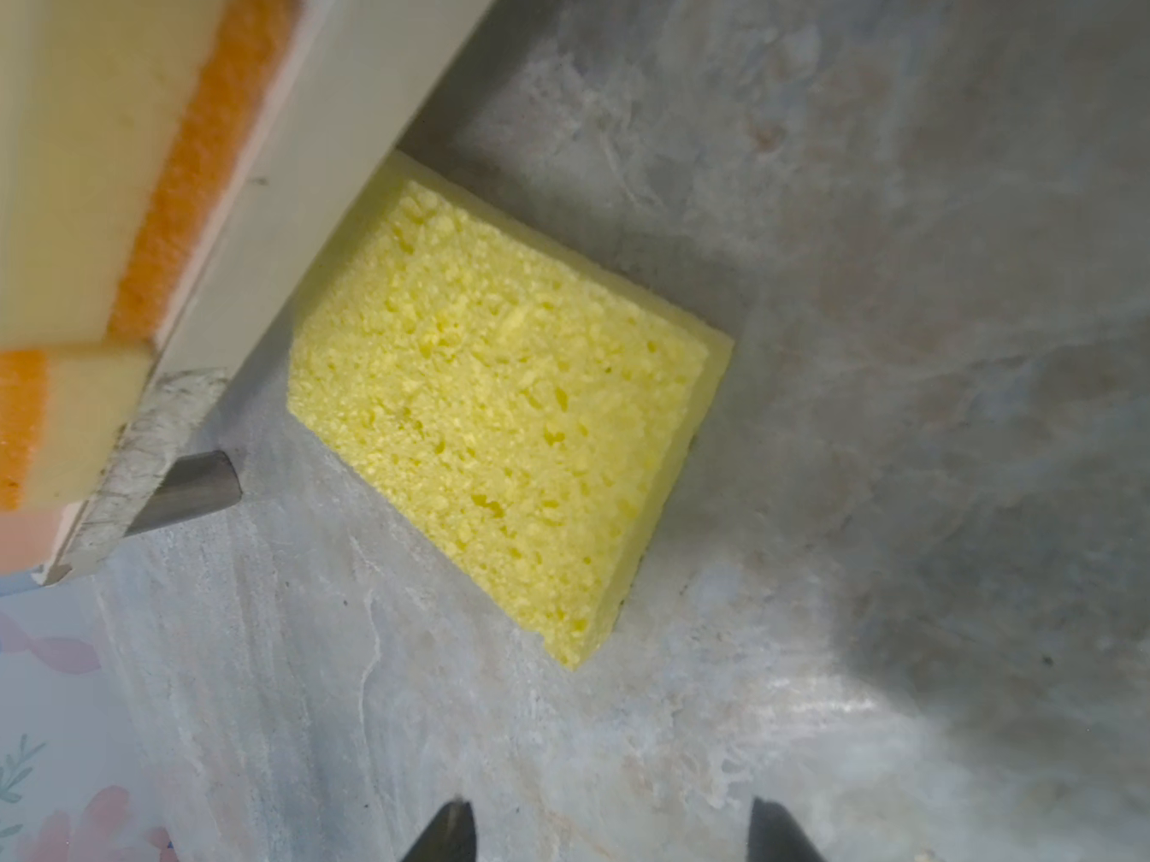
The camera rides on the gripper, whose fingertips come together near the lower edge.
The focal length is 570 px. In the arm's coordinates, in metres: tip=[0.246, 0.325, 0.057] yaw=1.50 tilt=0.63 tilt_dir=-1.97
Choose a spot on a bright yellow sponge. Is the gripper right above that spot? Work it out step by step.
Bright yellow sponge: pixel (509, 387)
Where the gripper would land: (736, 699)
Gap right in the image ~ -0.050 m
Gap up in the image ~ 0.064 m
Image right, in the arm's axes = (cos(yaw), sin(yaw)) = (cos(1.50), sin(1.50)) = (0.071, 0.997)
Image up, in the arm's axes = (-sin(yaw), cos(yaw)) = (-0.997, 0.071)
Move = gap right * image right + gap up * image up = -0.050 * (0.071, 0.997) + 0.064 * (-0.997, 0.071) = (-0.067, -0.045) m
Target = tip + move = (0.246, 0.325) + (-0.067, -0.045) = (0.179, 0.280) m
Length of the move = sqrt((-0.067)**2 + (-0.045)**2) = 0.081 m
Lined up (within 0.02 m)? 0.081 >= 0.02, so no
